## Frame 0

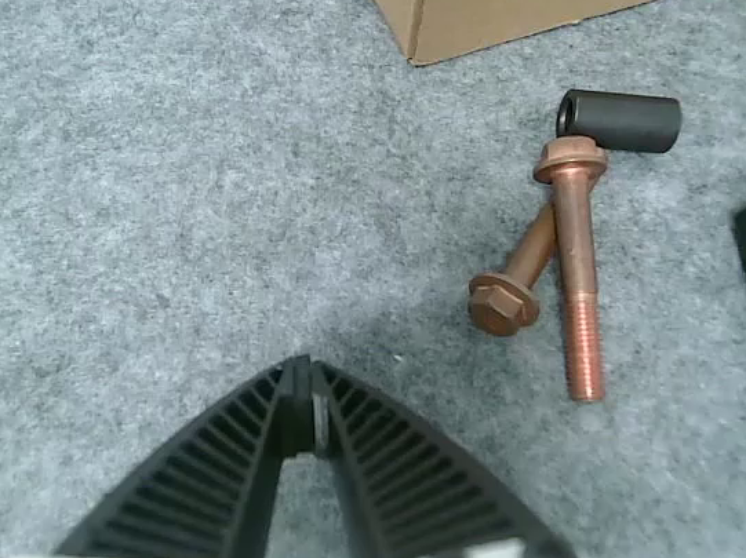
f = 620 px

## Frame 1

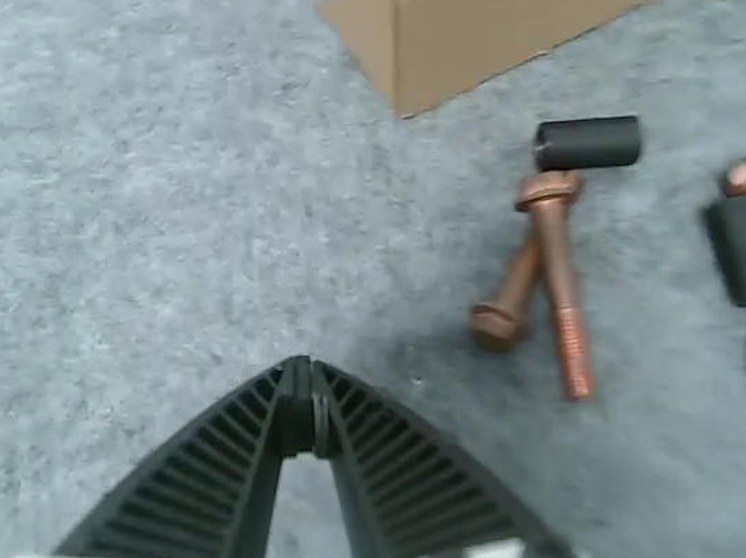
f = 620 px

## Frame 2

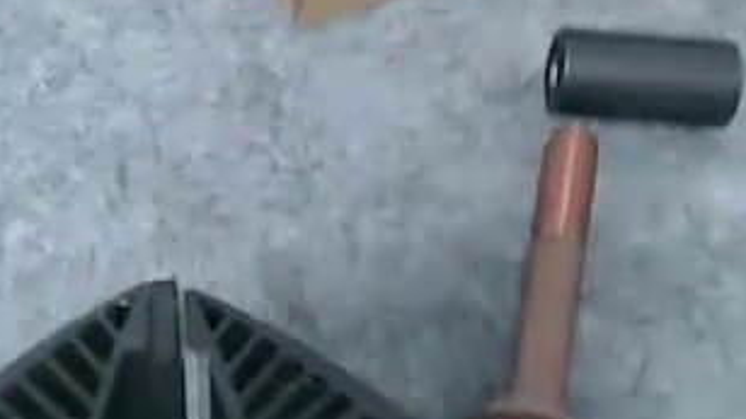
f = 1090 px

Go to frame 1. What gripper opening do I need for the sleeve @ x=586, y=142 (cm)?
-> 1.8 centimeters.
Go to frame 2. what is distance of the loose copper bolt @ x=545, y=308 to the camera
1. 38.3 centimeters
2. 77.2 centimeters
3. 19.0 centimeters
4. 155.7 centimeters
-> 3
